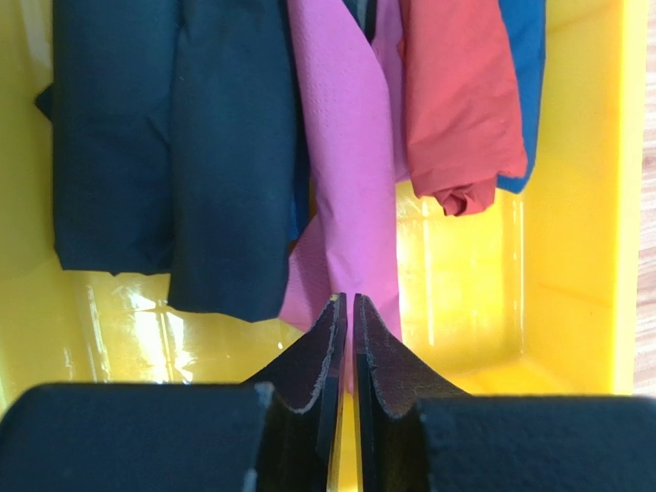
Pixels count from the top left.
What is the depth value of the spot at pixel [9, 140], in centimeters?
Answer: From the lens, the spot at pixel [9, 140] is about 15.4 cm away.
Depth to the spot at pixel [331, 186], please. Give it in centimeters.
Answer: The estimated depth of the spot at pixel [331, 186] from the camera is 16.3 cm.
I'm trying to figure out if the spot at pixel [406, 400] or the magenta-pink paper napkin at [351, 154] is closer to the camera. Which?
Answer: When the spot at pixel [406, 400] and the magenta-pink paper napkin at [351, 154] are compared by distance to the camera, the closer is the spot at pixel [406, 400].
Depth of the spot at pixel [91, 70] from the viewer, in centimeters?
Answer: Along the camera's viewing axis, the spot at pixel [91, 70] is 16.5 cm out.
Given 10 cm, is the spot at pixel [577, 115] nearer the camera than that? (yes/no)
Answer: no
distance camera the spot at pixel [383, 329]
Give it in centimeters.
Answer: Looking through the camera, the spot at pixel [383, 329] is about 11.0 cm away.
